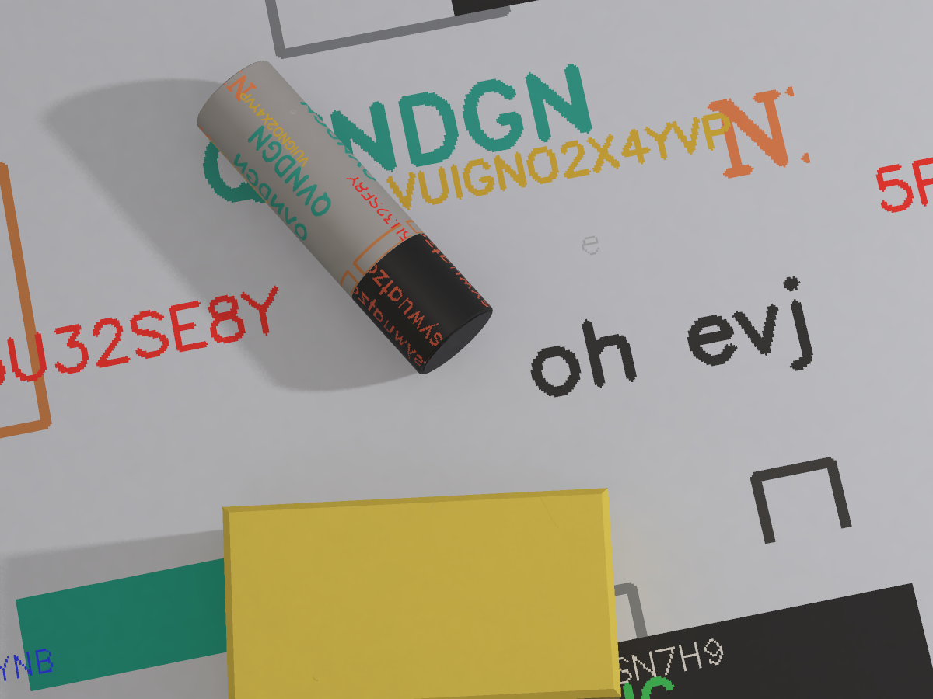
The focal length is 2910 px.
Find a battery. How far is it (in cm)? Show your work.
Pixel: (344, 217)
Opposite edges: (223, 83), (462, 348)
Size in pixels = √((462 − 223)² + (348 − 83)²) = 357 px
Real size ≈ 6.7 cm
Distance = focal length × real size ÷ size in pixels = 2910 × 6.7 ÷ 357 = 54.6 cm
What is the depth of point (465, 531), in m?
0.519
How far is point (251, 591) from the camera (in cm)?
51.7
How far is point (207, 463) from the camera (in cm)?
54.5
